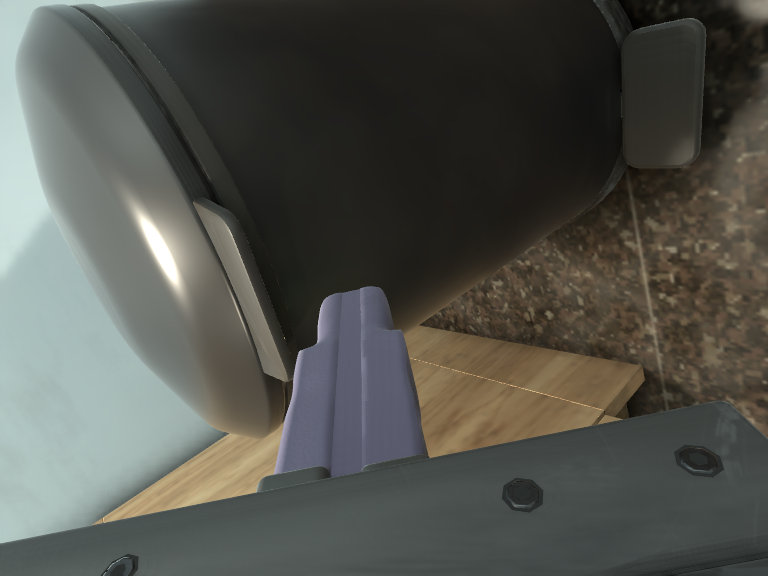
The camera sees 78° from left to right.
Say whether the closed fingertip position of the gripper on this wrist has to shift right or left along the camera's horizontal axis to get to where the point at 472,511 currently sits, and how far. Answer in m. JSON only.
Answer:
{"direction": "right", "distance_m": 0.019}

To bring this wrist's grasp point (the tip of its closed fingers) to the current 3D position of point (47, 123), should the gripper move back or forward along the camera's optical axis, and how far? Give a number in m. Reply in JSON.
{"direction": "forward", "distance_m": 0.044}

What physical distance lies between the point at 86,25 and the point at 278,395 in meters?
0.169

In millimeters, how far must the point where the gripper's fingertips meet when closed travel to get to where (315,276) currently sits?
60

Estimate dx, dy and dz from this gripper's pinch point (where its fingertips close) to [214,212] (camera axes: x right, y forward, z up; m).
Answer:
(-0.049, 0.006, 0.035)

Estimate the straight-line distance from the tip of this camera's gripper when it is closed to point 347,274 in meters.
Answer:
0.068

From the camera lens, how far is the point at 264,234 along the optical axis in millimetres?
188

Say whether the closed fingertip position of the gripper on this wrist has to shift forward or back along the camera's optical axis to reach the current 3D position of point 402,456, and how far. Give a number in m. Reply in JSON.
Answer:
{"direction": "back", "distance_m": 0.070}

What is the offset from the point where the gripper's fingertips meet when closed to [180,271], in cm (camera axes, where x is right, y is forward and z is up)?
(-6.9, 2.6, 1.6)

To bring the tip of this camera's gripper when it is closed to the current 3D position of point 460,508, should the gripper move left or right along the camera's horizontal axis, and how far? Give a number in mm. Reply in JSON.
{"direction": "right", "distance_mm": 17}

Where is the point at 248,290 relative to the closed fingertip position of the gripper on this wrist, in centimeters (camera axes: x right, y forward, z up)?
(-4.0, 1.5, 0.8)

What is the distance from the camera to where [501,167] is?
0.898 ft

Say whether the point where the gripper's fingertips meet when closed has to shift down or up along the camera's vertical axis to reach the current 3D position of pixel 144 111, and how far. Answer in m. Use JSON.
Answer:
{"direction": "up", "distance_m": 0.072}

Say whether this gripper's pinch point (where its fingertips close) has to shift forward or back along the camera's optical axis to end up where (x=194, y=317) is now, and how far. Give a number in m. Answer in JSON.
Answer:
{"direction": "forward", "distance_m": 0.035}

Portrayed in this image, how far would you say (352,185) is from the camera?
0.211m

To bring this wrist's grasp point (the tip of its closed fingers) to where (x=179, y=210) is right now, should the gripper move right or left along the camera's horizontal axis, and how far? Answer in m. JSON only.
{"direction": "left", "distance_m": 0.066}

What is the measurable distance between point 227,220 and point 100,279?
107 mm

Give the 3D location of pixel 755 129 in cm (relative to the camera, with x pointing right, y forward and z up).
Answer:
(25.8, 32.7, 11.0)

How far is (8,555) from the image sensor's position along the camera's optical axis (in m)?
0.065

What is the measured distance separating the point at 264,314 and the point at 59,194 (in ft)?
0.407
